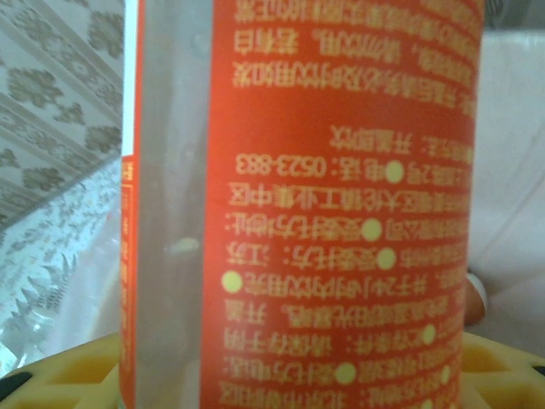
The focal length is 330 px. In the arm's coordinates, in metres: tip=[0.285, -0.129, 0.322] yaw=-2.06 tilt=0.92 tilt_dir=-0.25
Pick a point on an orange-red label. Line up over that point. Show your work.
Orange-red label: at (341, 213)
Spot straight below the gripper: (279, 331)
Offset right in the picture: about 0.026 m
Offset up in the picture: about 0.011 m
Picture right, in the arm's axes = (cos(yaw), sin(yaw)) = (cos(-2.06), sin(-2.06)) = (-0.470, -0.883)
Picture up, in the arm's axes = (-sin(yaw), cos(yaw)) = (0.883, -0.470)
Move = offset right * picture right + offset up * picture up = 0.026 * (-0.470, -0.883) + 0.011 * (0.883, -0.470) = (-0.003, -0.028) m
Target = tip + move = (0.285, -0.129) + (-0.003, -0.028) = (0.282, -0.157) m
Distance to move = sqrt((-0.003)^2 + (-0.028)^2) = 0.028 m
Lined up before the move (within 0.02 m)? 0.028 >= 0.02, so no
